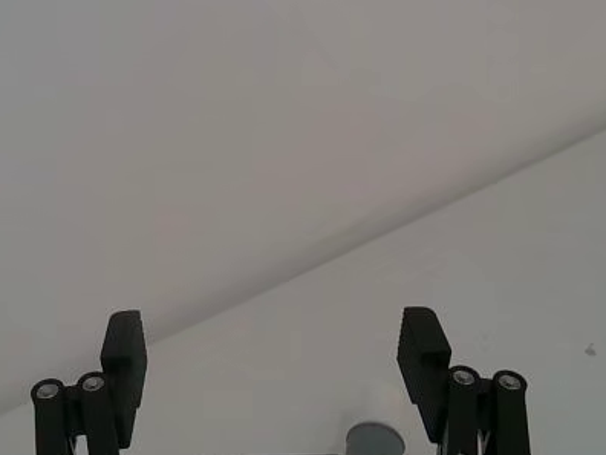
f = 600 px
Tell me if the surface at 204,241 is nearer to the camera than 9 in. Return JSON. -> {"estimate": false}
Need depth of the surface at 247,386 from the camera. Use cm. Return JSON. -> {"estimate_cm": 33.4}
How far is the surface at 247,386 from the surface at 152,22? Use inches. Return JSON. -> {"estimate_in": 8.1}
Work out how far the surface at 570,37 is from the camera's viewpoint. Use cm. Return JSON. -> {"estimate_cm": 48.4}
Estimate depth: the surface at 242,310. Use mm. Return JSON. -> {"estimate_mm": 400}
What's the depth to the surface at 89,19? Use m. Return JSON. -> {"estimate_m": 0.303}
